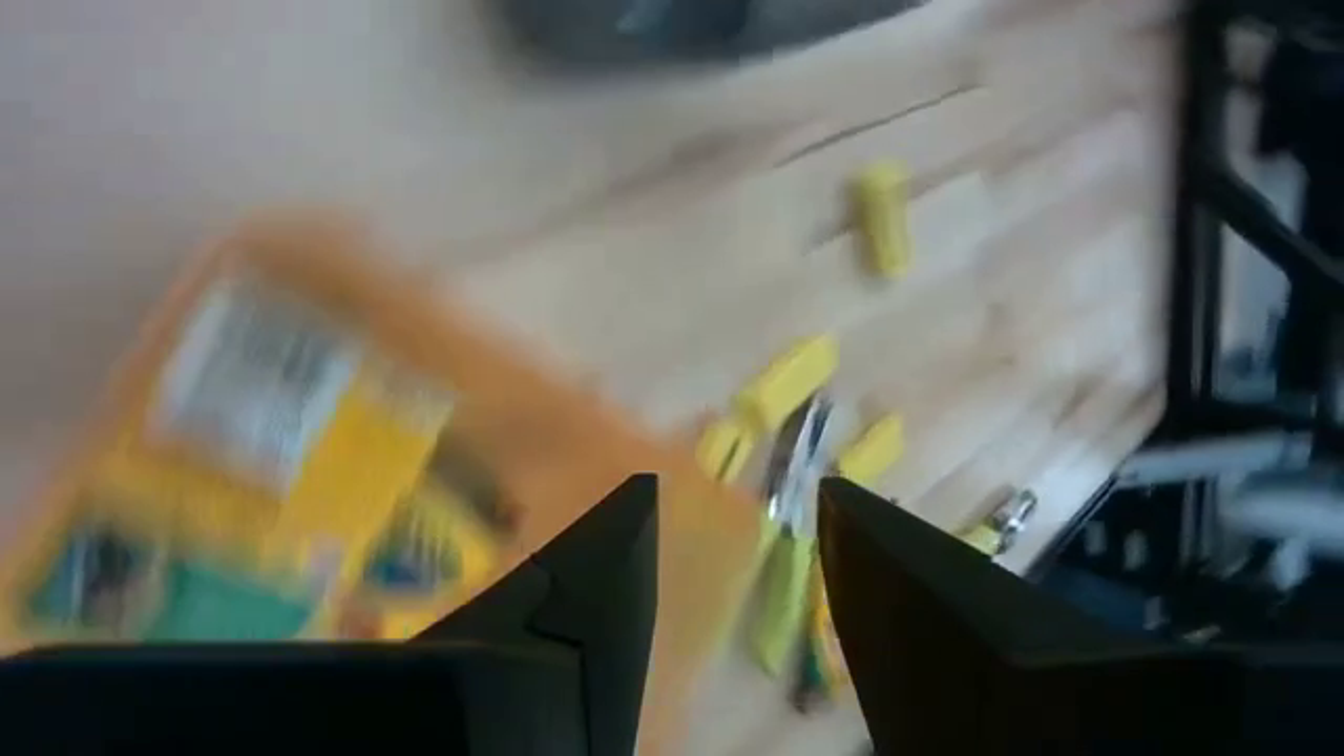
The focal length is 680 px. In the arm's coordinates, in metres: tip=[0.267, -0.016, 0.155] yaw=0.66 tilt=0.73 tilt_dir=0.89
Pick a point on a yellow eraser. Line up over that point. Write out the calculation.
Yellow eraser: at (794, 376)
Spot straight below the gripper: (422, 383)
Error right in the picture ≈ 0.170 m
Error up in the picture ≈ -0.019 m
Picture right, in the arm's axes = (cos(yaw), sin(yaw)) = (cos(0.66), sin(0.66)) = (0.790, 0.613)
Picture up, in the arm's axes = (-sin(yaw), cos(yaw)) = (-0.613, 0.790)
Move = error right * picture right + error up * picture up = 0.170 * (0.790, 0.613) + (-0.019) * (-0.613, 0.790) = (0.146, 0.089) m
Goal = tip + move = (0.267, -0.016) + (0.146, 0.089) = (0.413, 0.073) m
Distance to move = sqrt(0.146^2 + 0.089^2) = 0.171 m
Lined up before the move (within 0.02 m)? 0.171 >= 0.02, so no
